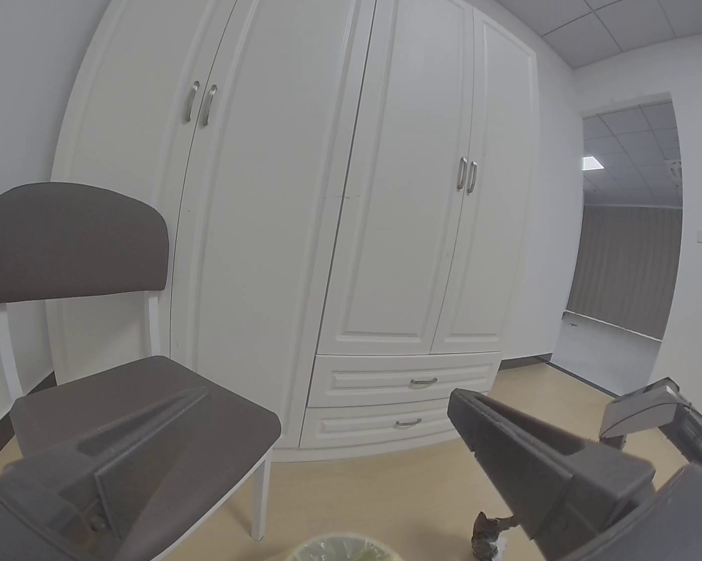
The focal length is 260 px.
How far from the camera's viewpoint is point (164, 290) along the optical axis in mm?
557

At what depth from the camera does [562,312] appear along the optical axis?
2126mm

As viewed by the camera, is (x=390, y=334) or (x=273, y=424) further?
(x=390, y=334)

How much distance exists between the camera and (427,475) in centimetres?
83.9

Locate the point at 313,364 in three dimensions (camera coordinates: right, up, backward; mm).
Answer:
(-105, -243, -736)

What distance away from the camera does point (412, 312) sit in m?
0.816

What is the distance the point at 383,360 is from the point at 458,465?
0.605 meters

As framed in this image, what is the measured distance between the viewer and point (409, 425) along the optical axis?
0.927 meters

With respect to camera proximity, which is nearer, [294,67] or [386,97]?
[294,67]

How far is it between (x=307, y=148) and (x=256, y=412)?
60.7 centimetres

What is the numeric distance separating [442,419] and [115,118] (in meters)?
1.460

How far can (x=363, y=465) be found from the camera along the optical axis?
0.859 meters

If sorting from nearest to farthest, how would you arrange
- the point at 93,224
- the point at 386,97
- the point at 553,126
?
the point at 93,224 < the point at 386,97 < the point at 553,126

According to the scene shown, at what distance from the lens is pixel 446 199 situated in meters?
0.775

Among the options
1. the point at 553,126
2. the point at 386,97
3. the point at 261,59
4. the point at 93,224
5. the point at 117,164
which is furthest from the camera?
the point at 553,126

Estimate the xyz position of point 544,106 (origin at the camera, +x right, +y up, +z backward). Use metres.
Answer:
(1.593, 1.352, -1.580)

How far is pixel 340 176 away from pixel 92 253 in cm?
58.6

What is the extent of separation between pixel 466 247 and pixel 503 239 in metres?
0.191

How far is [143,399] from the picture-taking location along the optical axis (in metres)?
0.367

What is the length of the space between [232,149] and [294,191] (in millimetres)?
187

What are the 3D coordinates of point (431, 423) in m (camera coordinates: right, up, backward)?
(0.330, -0.570, -0.969)

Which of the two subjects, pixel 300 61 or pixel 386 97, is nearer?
pixel 300 61

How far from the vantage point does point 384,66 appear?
62.1cm
